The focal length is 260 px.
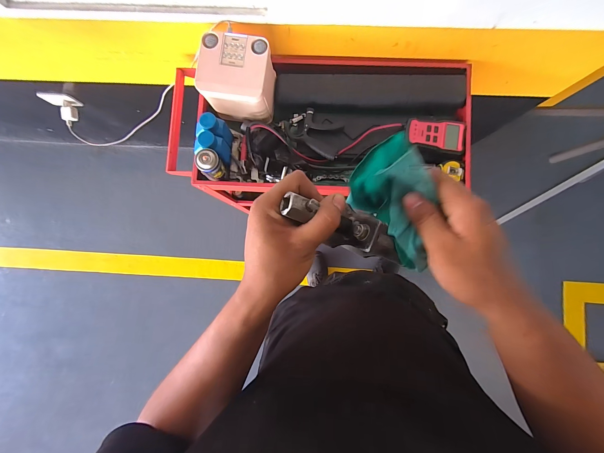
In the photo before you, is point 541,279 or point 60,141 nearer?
point 60,141

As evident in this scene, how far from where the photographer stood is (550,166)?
1081mm

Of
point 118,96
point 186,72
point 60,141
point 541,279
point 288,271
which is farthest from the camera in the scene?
point 541,279

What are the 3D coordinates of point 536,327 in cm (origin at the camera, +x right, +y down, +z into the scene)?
(18.8, 8.1, 21.1)

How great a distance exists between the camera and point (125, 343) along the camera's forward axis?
61.28 inches

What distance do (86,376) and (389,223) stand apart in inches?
80.13

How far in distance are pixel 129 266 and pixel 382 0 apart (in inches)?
62.03

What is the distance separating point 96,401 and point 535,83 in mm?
2501

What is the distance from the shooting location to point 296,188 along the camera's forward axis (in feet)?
0.764

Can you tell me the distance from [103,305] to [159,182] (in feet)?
2.476

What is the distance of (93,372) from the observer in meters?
1.526

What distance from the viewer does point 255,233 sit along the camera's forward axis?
0.752 ft

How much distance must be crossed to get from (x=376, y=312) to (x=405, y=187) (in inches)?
8.95

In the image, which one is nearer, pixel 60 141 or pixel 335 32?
pixel 335 32

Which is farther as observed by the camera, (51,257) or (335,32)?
(51,257)

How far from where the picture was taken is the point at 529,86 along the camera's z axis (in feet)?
2.486

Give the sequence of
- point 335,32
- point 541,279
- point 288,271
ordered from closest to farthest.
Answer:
point 288,271 → point 335,32 → point 541,279

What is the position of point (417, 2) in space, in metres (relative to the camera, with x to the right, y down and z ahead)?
(0.256, -0.496, 0.581)

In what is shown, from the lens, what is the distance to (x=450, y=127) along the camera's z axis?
0.647m

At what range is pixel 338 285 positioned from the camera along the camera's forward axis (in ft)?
1.642

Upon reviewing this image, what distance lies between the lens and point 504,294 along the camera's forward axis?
0.701 feet

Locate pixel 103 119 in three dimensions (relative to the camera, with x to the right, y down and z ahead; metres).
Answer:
(-0.832, -0.449, 1.104)

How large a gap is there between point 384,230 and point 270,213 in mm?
114
